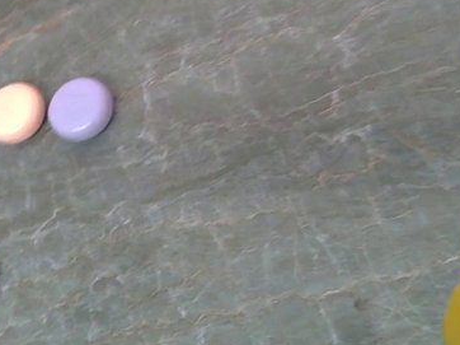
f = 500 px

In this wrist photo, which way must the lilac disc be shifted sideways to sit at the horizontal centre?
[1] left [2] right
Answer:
2
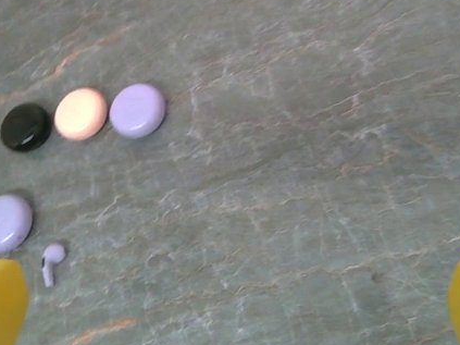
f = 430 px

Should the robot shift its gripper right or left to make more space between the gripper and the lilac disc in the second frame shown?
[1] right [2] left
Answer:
1
